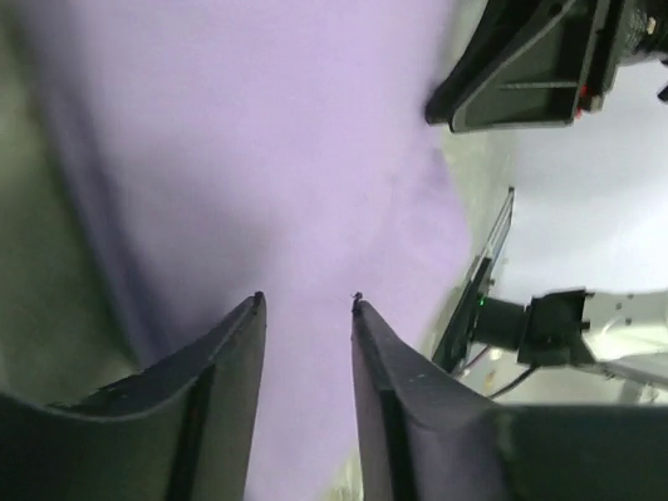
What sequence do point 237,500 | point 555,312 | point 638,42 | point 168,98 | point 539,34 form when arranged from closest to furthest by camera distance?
point 237,500
point 168,98
point 539,34
point 638,42
point 555,312

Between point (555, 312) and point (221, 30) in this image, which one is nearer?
point (221, 30)

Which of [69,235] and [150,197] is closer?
[69,235]

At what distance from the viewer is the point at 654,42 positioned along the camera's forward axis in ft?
0.988

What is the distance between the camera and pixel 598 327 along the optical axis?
21.00 inches

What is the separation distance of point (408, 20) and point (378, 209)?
10.7 centimetres

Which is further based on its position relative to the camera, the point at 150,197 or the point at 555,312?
the point at 555,312

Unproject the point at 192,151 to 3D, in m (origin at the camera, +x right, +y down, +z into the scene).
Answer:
(-0.044, -0.031, 0.154)

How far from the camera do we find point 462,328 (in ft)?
1.965

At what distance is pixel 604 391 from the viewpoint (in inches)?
41.50

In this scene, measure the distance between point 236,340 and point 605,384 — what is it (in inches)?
44.94

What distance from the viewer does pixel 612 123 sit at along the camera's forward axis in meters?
0.703

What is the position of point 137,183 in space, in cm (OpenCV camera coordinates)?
(-5.5, -1.9, 13.7)

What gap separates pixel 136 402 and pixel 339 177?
0.182m

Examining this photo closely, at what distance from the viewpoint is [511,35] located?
10.90 inches

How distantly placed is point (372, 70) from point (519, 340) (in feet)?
1.461

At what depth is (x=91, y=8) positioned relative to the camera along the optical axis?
11.5cm

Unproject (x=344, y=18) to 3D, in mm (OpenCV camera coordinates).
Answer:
(5, -104, 219)

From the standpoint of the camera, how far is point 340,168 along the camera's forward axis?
0.240 metres

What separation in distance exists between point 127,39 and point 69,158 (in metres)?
0.035

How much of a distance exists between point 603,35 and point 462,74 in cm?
7.7

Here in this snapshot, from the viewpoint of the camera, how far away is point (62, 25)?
0.109 metres

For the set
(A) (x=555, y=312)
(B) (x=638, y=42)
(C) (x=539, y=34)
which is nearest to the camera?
(C) (x=539, y=34)
